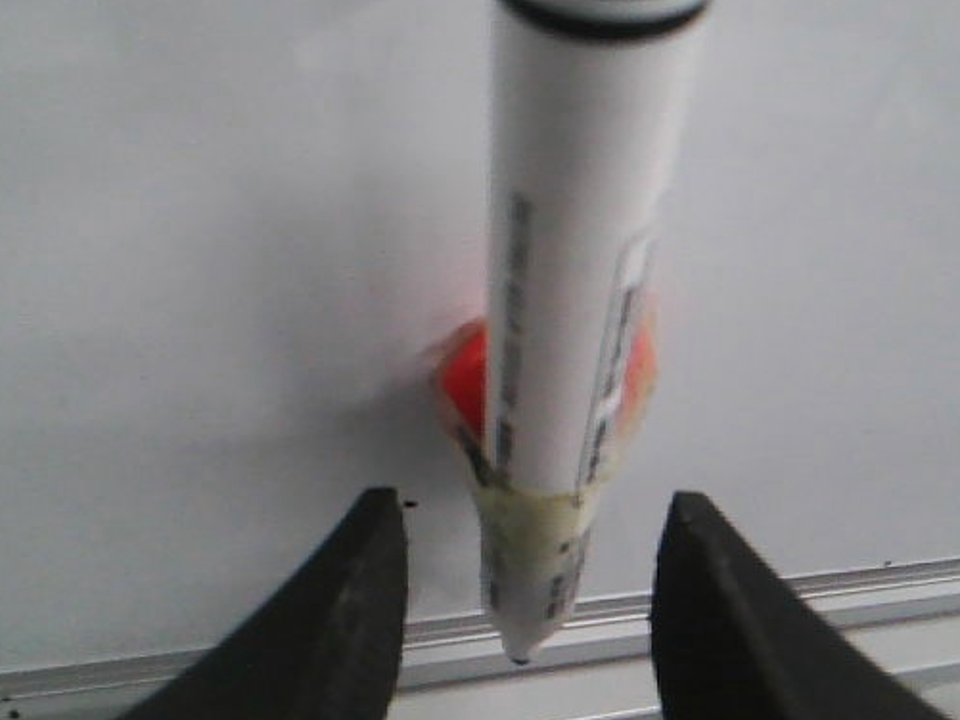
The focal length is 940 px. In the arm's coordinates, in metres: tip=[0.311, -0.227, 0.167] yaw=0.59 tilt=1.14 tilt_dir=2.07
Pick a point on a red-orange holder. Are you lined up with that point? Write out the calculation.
Red-orange holder: pixel (458, 382)
Going straight down, the gripper lands at: (536, 557)
Gap right in the image ≈ -0.013 m
Gap up in the image ≈ 0.018 m
Image right, in the arm's axes = (cos(yaw), sin(yaw)) = (cos(0.59), sin(0.59)) = (0.831, 0.556)
Image up, in the arm's axes = (-sin(yaw), cos(yaw)) = (-0.556, 0.831)
Move = gap right × image right + gap up × image up = -0.013 × (0.831, 0.556) + 0.018 × (-0.556, 0.831) = (-0.021, 0.008) m
Target = tip + move = (0.311, -0.227) + (-0.021, 0.008) = (0.290, -0.219) m
Length of the move = √((-0.021)² + 0.008²) = 0.022 m
Lined up (within 0.02 m)? 0.022 ≥ 0.02, so no
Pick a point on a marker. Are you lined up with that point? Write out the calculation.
Marker: pixel (577, 251)
Going straight down, the gripper lands at: (536, 557)
Gap right in the image ≈ -0.009 m (measured parallel to the ground, though from here the point appears right of the landing spot)
Gap up in the image ≈ -0.003 m
Image right, in the arm's axes = (cos(yaw), sin(yaw)) = (cos(0.59), sin(0.59)) = (0.831, 0.556)
Image up, in the arm's axes = (-sin(yaw), cos(yaw)) = (-0.556, 0.831)
Move = gap right × image right + gap up × image up = -0.009 × (0.831, 0.556) + (-0.003) × (-0.556, 0.831) = (-0.006, -0.007) m
Target = tip + move = (0.311, -0.227) + (-0.006, -0.007) = (0.305, -0.234) m
Length of the move = √((-0.006)² + (-0.007)²) = 0.009 m
Lined up (within 0.02 m)? 0.009 < 0.02, so yes
